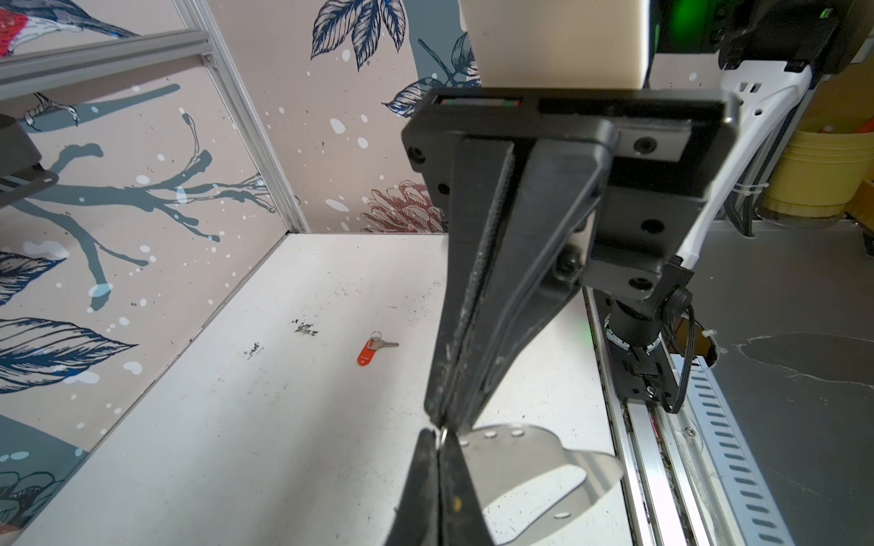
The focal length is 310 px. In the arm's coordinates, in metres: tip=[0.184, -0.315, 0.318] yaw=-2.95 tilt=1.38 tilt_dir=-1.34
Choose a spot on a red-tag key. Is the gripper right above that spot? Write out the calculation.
Red-tag key: at (371, 349)
Spot straight below the gripper: (432, 443)
Gap right in the picture ~ -0.152 m
Gap up in the picture ~ 0.282 m
Picture right, in the arm's axes = (cos(yaw), sin(yaw)) = (cos(-2.95), sin(-2.95)) = (-0.982, -0.190)
Picture up, in the arm's axes = (-sin(yaw), cos(yaw)) = (0.190, -0.982)
Move = gap right * picture right + gap up * picture up = -0.152 * (-0.982, -0.190) + 0.282 * (0.190, -0.982) = (0.203, -0.248) m
Goal = tip + move = (0.184, -0.315) + (0.203, -0.248) = (0.387, -0.563) m
Distance to move = sqrt(0.203**2 + (-0.248)**2) = 0.320 m
Lined up (within 0.02 m)? 0.320 >= 0.02, so no
